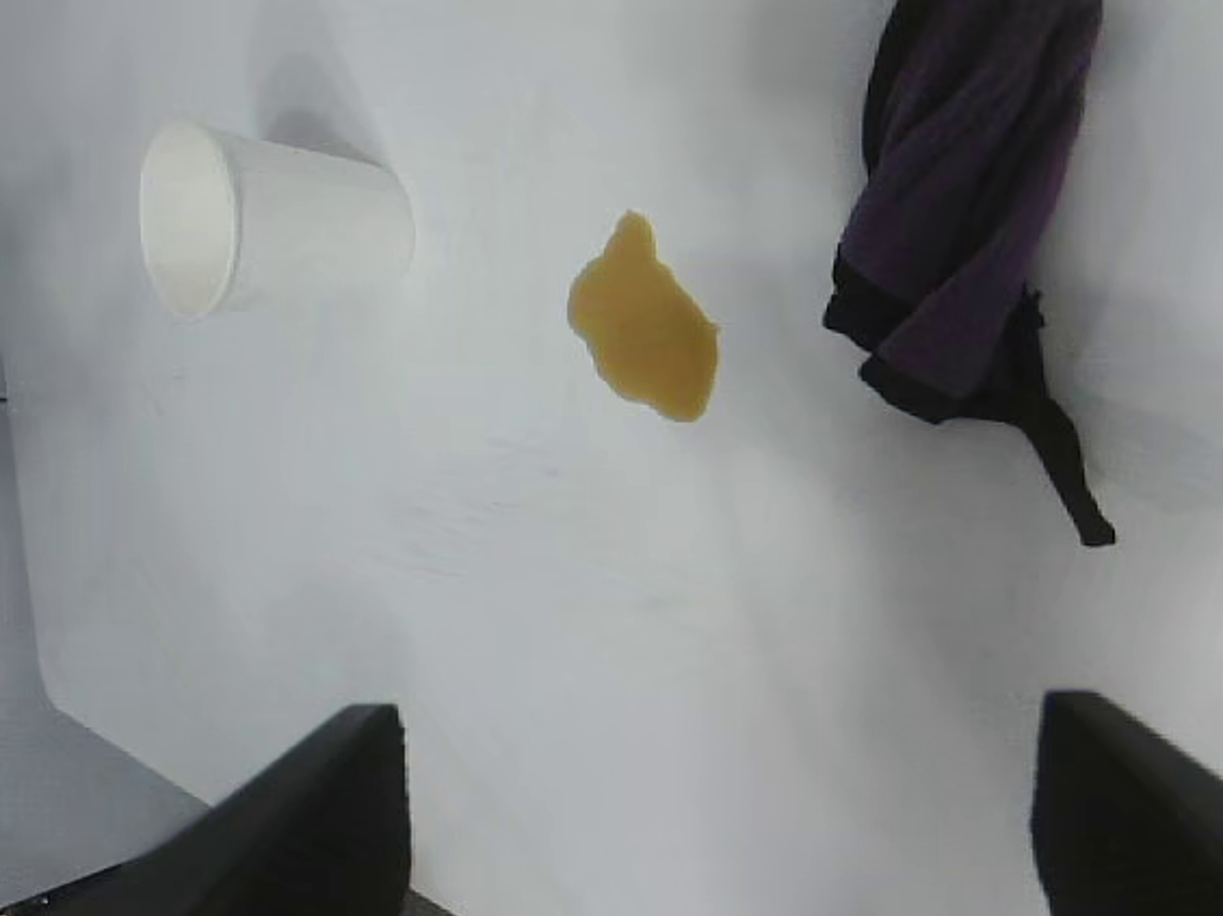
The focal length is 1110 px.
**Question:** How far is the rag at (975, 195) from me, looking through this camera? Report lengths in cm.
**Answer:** approx. 26.3 cm

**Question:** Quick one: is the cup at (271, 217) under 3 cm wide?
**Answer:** no

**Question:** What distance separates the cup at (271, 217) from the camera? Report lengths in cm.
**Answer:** approx. 38.9 cm

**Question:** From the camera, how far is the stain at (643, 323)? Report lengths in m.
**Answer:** approx. 0.368 m

